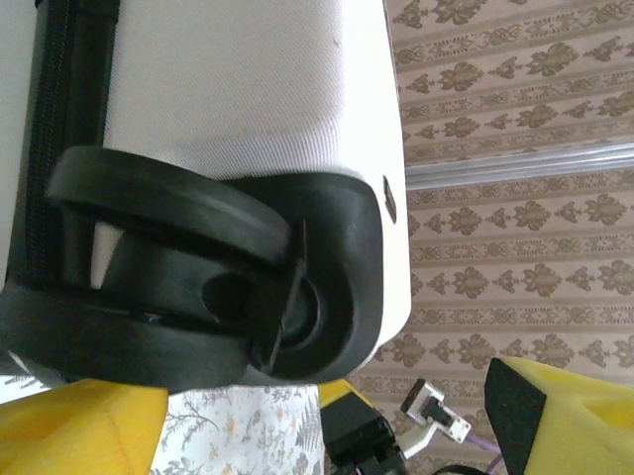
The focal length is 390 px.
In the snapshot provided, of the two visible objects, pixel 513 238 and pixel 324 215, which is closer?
pixel 324 215

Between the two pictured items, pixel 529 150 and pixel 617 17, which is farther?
pixel 529 150

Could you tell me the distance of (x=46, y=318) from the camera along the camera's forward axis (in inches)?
3.12

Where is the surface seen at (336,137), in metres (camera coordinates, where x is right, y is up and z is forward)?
(0.005, 0.034, 0.129)

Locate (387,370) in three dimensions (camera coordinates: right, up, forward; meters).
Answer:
(0.139, -0.274, 0.795)

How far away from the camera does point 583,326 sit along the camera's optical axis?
2.363ft

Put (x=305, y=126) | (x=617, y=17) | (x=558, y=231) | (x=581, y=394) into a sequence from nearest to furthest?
(x=581, y=394), (x=305, y=126), (x=617, y=17), (x=558, y=231)

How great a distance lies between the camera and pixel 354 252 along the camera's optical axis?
0.440 ft

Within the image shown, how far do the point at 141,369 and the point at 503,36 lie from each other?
0.652m

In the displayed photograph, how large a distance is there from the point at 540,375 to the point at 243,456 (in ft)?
1.558

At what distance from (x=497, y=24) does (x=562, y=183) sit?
0.426m

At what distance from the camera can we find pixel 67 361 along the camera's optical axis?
0.078 meters

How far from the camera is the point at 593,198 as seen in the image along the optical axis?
787 mm

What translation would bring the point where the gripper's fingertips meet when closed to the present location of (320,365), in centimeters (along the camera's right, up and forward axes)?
(-0.2, -1.0, 3.9)

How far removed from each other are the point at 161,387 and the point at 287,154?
7.9 cm

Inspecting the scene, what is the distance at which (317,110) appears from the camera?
0.127 metres

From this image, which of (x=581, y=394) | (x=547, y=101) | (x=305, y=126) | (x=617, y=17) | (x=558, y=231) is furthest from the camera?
(x=558, y=231)

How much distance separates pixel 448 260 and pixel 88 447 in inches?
32.91

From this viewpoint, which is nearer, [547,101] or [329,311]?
[329,311]

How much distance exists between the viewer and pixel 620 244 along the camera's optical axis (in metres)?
0.746

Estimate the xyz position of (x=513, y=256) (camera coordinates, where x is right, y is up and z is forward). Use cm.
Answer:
(40.2, -3.9, 79.8)

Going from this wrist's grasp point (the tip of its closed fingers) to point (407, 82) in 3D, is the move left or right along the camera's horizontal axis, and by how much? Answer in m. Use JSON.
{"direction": "right", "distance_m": 0.147}

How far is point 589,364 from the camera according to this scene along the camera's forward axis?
27.46 inches

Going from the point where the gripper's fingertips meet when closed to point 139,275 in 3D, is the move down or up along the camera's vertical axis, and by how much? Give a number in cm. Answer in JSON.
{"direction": "up", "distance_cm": 2.5}

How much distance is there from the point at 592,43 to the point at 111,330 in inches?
28.52

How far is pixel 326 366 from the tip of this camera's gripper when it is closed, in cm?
4.1

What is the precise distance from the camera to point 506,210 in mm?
835
